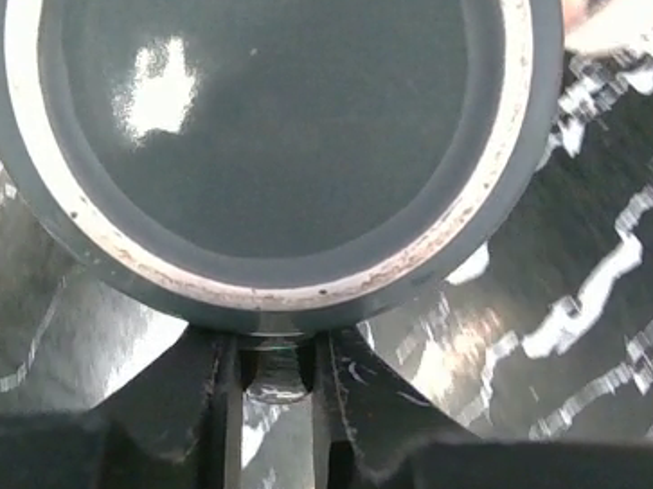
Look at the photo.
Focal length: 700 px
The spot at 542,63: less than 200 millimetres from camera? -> Yes
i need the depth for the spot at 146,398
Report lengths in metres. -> 0.085 metres
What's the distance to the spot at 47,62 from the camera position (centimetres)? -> 9.2 centimetres
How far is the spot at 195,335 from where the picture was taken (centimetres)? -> 11.0 centimetres
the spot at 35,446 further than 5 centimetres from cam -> No
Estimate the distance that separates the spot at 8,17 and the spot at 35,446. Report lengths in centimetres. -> 7.4 centimetres
